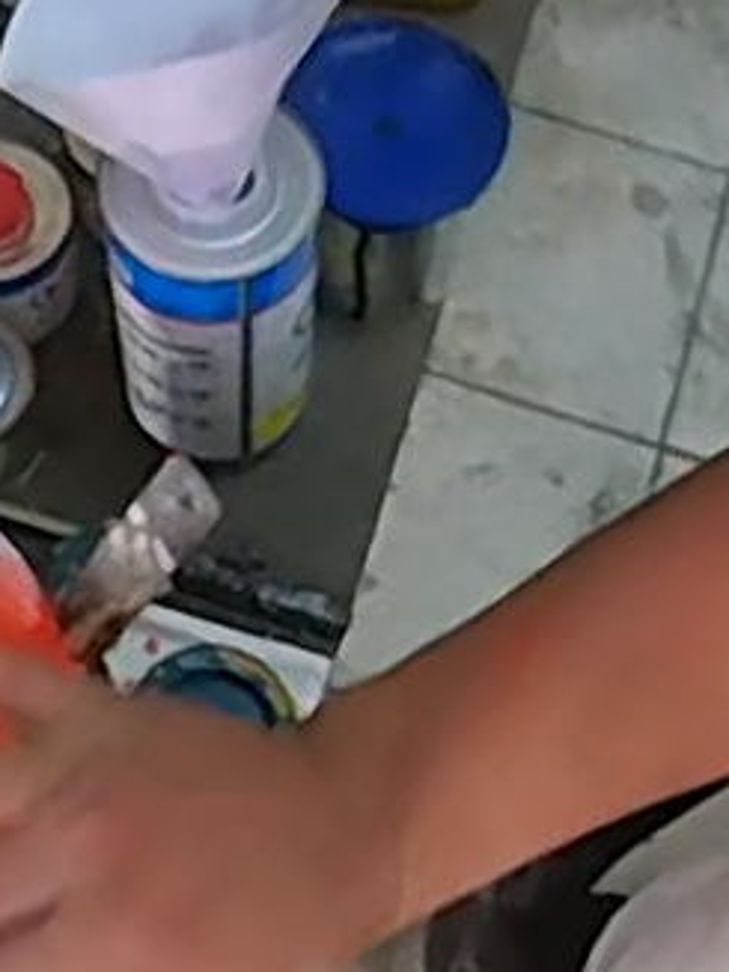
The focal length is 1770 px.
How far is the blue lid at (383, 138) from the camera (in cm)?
77.8
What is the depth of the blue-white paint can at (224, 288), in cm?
73.2
